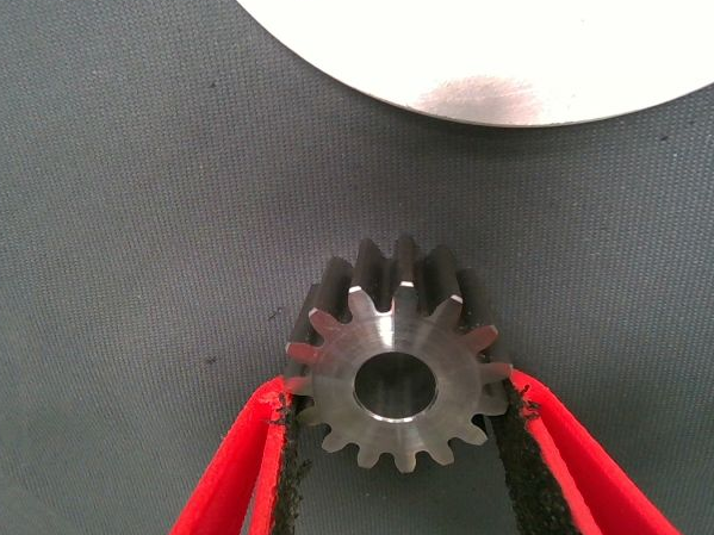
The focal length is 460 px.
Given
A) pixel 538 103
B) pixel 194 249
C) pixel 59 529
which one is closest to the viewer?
pixel 538 103

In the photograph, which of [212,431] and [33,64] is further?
[212,431]

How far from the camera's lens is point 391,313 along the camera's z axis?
77 mm

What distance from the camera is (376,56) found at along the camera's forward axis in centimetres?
8.0

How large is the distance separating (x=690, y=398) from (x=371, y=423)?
3.10 inches

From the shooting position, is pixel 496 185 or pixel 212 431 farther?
pixel 212 431

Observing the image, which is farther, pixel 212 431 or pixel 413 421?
pixel 212 431

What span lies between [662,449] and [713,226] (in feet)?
0.188

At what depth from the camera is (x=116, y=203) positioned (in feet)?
0.331

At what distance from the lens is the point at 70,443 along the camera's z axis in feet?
0.424

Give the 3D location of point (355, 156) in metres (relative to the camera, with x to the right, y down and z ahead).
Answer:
(0.000, -0.022, 0.093)

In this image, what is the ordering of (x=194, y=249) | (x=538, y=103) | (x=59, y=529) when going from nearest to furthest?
(x=538, y=103), (x=194, y=249), (x=59, y=529)

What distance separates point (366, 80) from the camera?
8.1 cm

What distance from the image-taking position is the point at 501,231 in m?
0.096

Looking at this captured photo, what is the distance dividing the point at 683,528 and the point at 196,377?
13.5 centimetres

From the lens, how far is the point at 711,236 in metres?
0.092

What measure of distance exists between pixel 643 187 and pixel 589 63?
28 millimetres

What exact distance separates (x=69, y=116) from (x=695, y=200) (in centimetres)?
12.8

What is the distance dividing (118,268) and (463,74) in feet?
0.283

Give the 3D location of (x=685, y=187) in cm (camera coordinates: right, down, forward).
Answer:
(6.4, -1.6, 8.9)

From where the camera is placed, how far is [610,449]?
113mm

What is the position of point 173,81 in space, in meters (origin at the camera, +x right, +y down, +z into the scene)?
(-0.036, -0.037, 0.090)

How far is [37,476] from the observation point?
13.5cm
